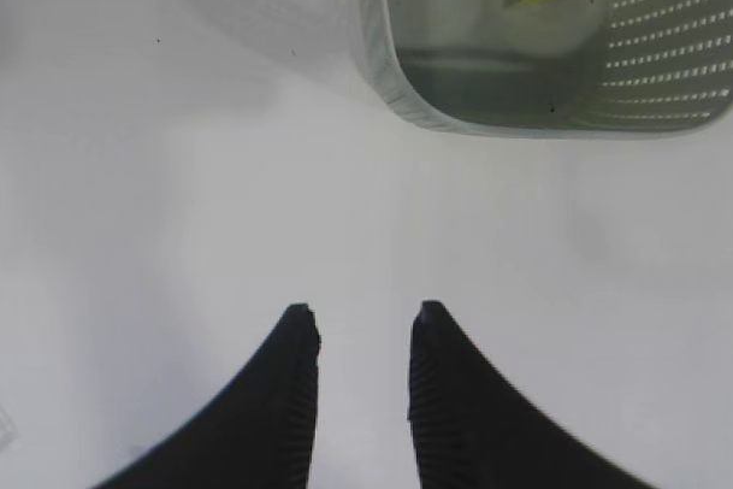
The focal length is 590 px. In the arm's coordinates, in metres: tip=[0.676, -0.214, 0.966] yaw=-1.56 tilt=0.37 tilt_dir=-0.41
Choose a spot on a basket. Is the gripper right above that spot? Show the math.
Basket: pixel (383, 62)
Where the gripper would land: (300, 215)
Gap right in the picture ~ 0.029 m
Gap up in the picture ~ 0.068 m
Picture right, in the arm's axes = (cos(yaw), sin(yaw)) = (cos(-1.56), sin(-1.56)) = (0.011, -1.000)
Picture up, in the arm's axes = (-sin(yaw), cos(yaw)) = (1.000, 0.011)
Move = gap right * picture right + gap up * picture up = 0.029 * (0.011, -1.000) + 0.068 * (1.000, 0.011) = (0.068, -0.028) m
Target = tip + move = (0.676, -0.214) + (0.068, -0.028) = (0.744, -0.242) m
Distance to move = sqrt(0.068**2 + (-0.028)**2) = 0.074 m
Lined up (within 0.02 m)? 0.074 >= 0.02, so no
